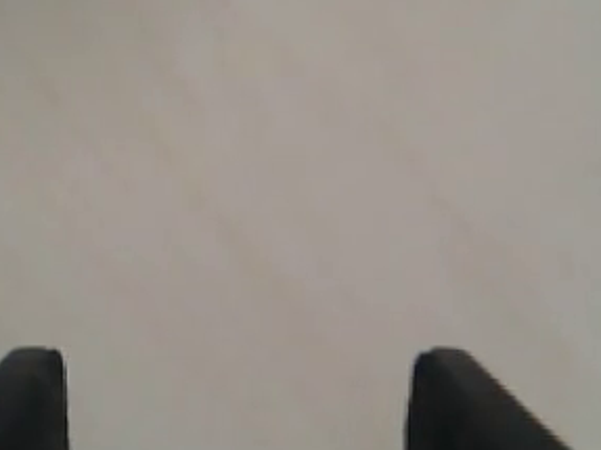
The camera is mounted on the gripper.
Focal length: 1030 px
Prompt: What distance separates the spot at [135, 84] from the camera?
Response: 0.178 m

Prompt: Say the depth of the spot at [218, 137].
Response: 0.180 m

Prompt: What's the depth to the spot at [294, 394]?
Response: 0.187 m

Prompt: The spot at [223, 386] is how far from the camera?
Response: 0.187 m

